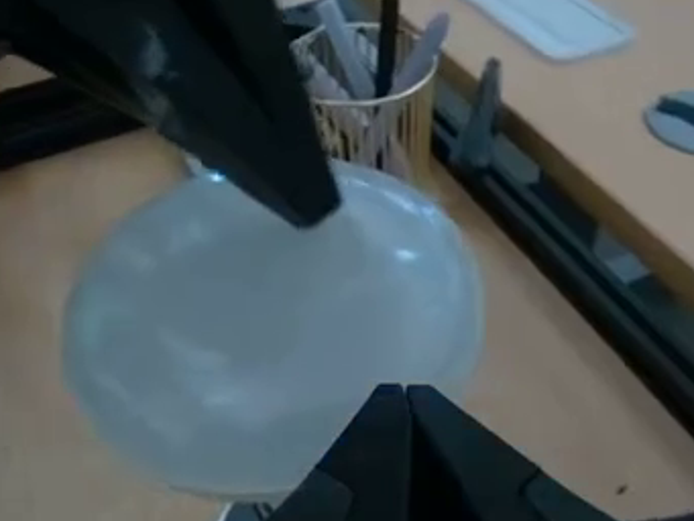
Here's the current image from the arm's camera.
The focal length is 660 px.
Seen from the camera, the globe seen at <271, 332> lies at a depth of 14.0cm.
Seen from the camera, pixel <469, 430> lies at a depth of 8.4cm.
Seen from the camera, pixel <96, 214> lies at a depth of 42.4cm.
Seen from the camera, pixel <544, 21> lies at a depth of 56.1cm.
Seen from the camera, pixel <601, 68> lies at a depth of 50.8cm.
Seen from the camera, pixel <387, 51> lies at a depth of 35.6cm.
